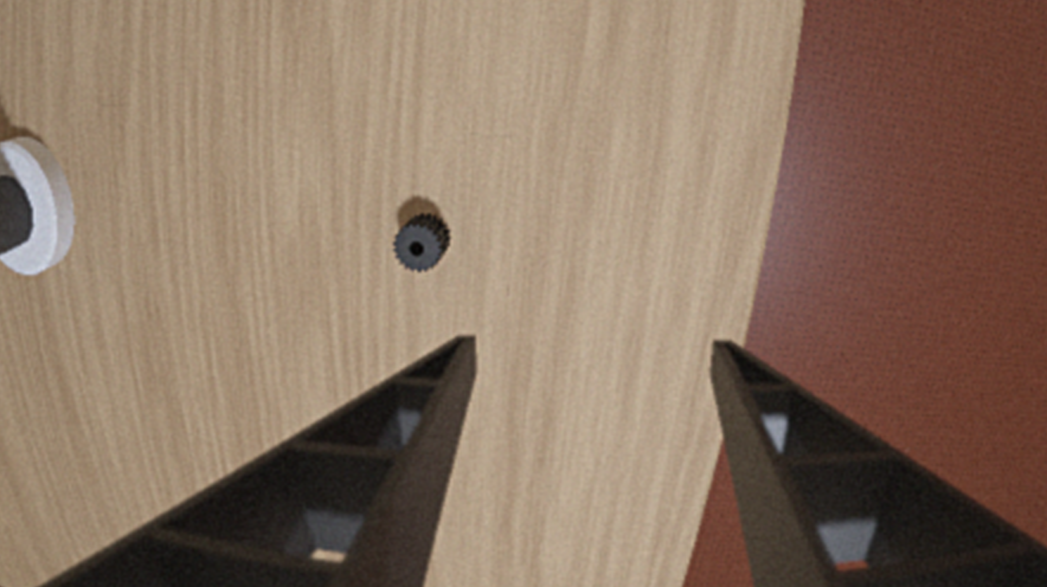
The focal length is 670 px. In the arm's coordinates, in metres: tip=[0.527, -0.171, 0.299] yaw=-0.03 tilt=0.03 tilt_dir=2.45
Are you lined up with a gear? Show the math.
Gear: at (425, 233)
Spot straight below the gripper: (605, 159)
Gap right in the picture ~ -0.085 m
Gap up in the picture ~ -0.033 m
Picture right, in the arm's axes = (cos(yaw), sin(yaw)) = (cos(-0.03), sin(-0.03)) = (1.000, -0.030)
Picture up, in the arm's axes = (-sin(yaw), cos(yaw)) = (0.030, 1.000)
Move = gap right * picture right + gap up * picture up = -0.085 * (1.000, -0.030) + (-0.033) * (0.030, 1.000) = (-0.086, -0.030) m
Target = tip + move = (0.527, -0.171) + (-0.086, -0.030) = (0.441, -0.201) m
Length of the move = sqrt((-0.086)**2 + (-0.030)**2) = 0.091 m
Lined up (within 0.02 m)? 0.091 >= 0.02, so no
